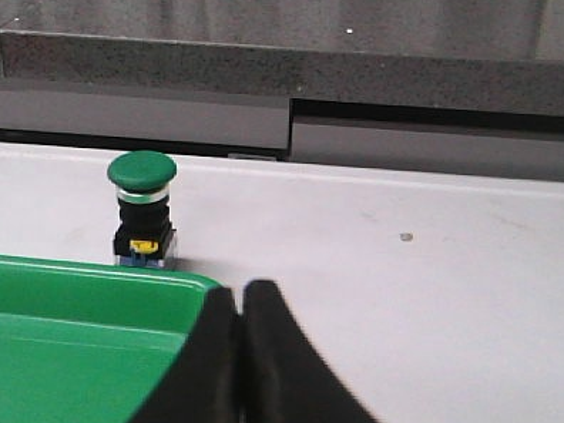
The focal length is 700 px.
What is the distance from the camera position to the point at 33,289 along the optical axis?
1.265ft

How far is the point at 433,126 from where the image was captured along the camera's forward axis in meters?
0.545

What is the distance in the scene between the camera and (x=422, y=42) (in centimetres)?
52.6

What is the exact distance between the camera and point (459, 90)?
50.7cm

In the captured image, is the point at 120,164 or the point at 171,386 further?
the point at 120,164

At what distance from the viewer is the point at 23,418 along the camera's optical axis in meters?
0.330

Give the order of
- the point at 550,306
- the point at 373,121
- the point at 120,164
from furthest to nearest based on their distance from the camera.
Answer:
the point at 373,121 > the point at 550,306 > the point at 120,164

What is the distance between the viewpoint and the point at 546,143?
54.3cm

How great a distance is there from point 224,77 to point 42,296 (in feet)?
0.708

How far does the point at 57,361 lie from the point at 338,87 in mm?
274

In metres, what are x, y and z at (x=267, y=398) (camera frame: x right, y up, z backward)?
(-0.002, -0.021, -0.082)

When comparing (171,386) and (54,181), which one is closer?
(171,386)

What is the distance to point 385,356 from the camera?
0.381 metres

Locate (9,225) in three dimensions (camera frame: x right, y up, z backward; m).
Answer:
(-0.185, -0.010, -0.469)

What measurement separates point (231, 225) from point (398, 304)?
0.125 meters

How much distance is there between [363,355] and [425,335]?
1.57 inches

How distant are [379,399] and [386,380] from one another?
1.4cm

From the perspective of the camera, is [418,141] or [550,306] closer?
[550,306]

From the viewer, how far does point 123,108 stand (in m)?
0.556

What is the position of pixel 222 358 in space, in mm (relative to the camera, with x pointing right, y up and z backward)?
(-7, -18, -89)

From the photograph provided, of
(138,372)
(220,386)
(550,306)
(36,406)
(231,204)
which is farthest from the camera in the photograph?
(231,204)

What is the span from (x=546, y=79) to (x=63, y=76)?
353mm

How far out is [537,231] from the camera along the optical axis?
491 millimetres
